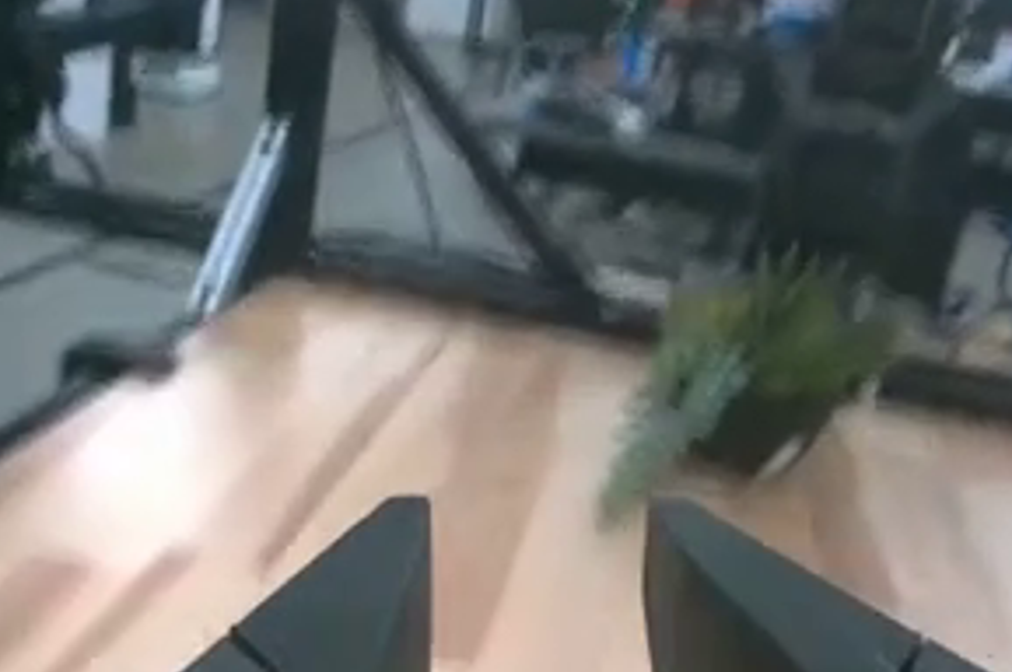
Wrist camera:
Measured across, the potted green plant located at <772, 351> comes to 4 in.
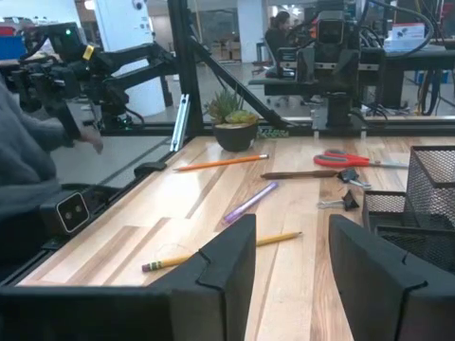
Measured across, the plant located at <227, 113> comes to 3 in.
